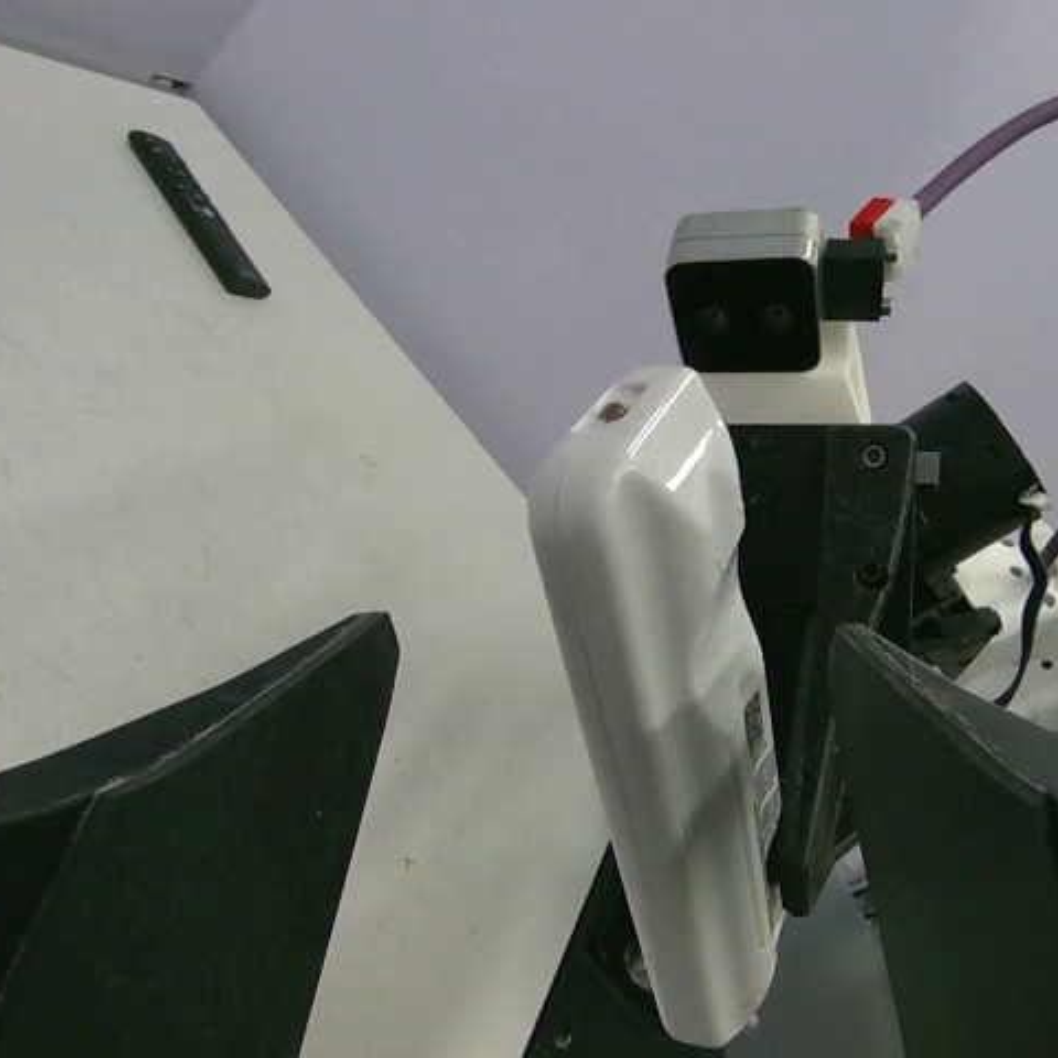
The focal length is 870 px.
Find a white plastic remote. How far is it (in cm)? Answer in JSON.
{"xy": [633, 501], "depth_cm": 12.2}
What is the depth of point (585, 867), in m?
0.559
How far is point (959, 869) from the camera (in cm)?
8.7
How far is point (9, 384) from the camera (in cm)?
43.3
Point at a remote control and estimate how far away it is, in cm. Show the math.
Location: (192, 208)
Edges: (140, 130), (254, 298)
Apparent span = √((254 - 140)² + (298 - 130)²) = 203 px
True span ≈ 16.2 cm
Distance = focal length × true span / apparent span = 870 × 16.2 / 203 = 69.4 cm
